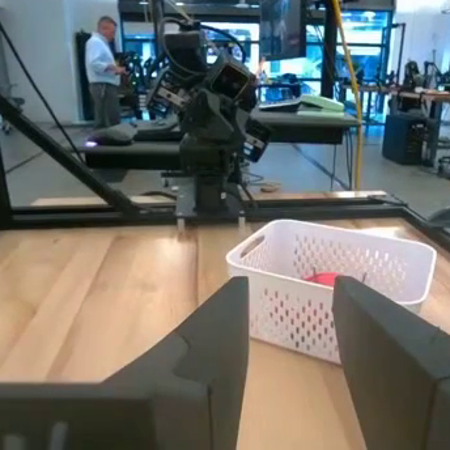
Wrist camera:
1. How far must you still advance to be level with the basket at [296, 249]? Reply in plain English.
15.4 inches.
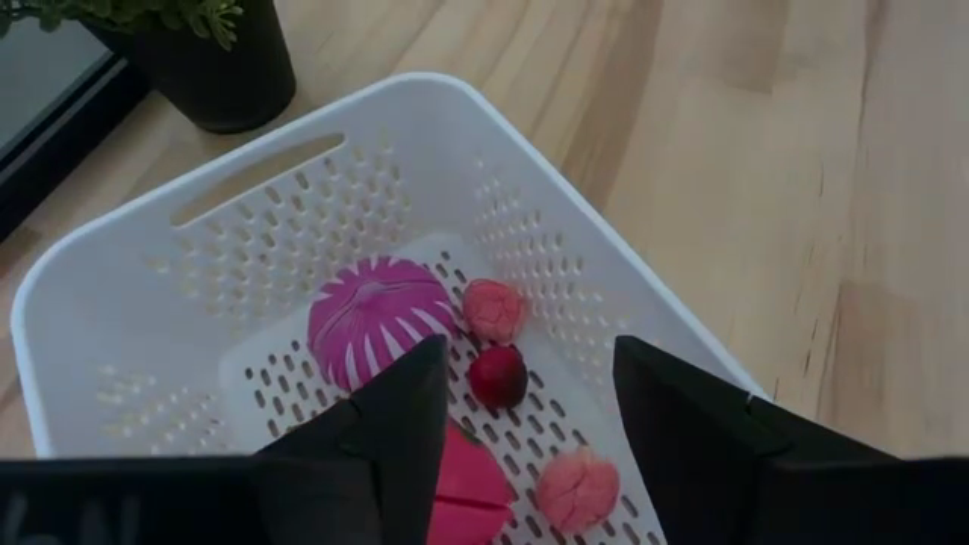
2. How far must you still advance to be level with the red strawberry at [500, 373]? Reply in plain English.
2.5 inches.
